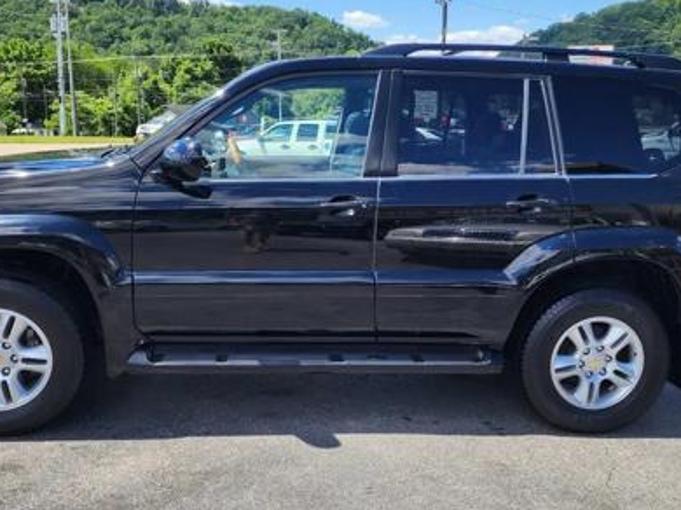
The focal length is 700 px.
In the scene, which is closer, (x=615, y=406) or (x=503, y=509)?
(x=503, y=509)

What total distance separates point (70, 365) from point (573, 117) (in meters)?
2.84

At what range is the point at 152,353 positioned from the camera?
3.54 m

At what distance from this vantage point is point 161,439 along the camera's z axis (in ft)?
11.8

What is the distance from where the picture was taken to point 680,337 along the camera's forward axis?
12.2 ft

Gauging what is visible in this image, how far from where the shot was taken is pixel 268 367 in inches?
136

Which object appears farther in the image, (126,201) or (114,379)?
(114,379)

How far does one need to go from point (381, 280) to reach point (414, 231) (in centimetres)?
29

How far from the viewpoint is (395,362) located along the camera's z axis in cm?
353

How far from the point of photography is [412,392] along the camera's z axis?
4.25 m

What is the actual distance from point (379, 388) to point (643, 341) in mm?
1523

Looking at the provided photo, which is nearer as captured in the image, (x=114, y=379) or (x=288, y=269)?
(x=288, y=269)

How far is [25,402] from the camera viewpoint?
3515 millimetres

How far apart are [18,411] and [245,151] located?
172 centimetres

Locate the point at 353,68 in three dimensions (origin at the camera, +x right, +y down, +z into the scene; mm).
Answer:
(68, -966, 3620)

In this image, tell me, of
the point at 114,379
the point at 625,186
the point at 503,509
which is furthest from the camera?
the point at 114,379

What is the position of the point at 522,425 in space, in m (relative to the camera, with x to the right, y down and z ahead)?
(0.98, 0.91, 3.82)

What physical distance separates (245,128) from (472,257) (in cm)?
133

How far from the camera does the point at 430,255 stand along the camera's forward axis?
351cm

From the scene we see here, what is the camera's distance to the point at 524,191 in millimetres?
3513

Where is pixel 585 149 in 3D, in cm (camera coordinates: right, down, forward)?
(126, -54, 360)

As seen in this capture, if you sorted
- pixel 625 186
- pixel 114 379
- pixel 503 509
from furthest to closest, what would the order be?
pixel 114 379
pixel 625 186
pixel 503 509

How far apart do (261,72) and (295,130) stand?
35 centimetres
